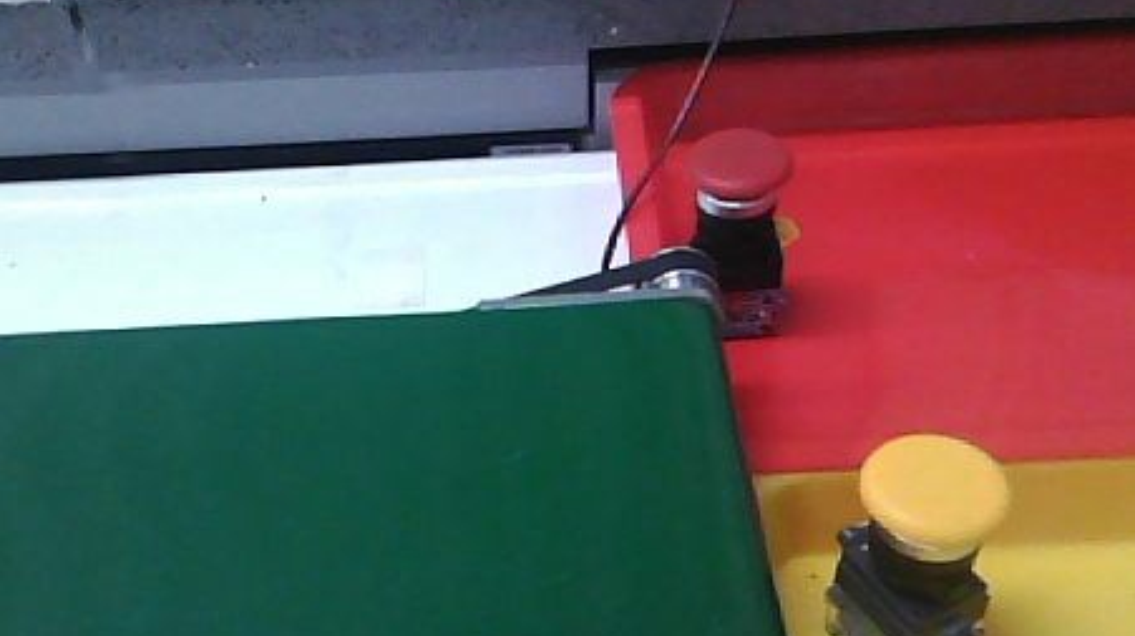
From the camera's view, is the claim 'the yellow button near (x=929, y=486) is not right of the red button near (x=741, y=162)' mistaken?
yes
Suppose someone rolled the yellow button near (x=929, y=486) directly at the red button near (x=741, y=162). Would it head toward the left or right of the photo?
left
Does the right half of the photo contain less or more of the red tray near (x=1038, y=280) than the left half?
more
